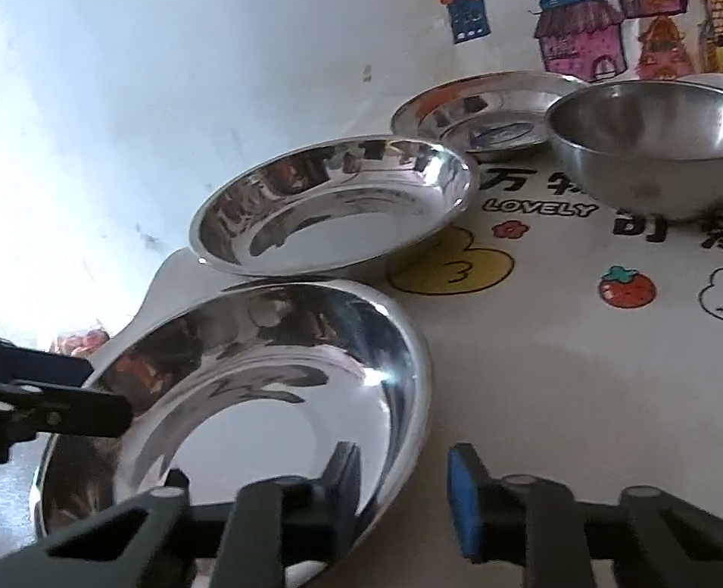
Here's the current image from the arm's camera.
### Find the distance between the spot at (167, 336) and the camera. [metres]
0.222

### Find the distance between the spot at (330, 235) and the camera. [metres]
0.312

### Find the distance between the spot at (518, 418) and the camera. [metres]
0.190

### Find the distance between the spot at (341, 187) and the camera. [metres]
0.354

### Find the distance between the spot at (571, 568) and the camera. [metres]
0.063

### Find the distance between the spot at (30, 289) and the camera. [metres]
1.529

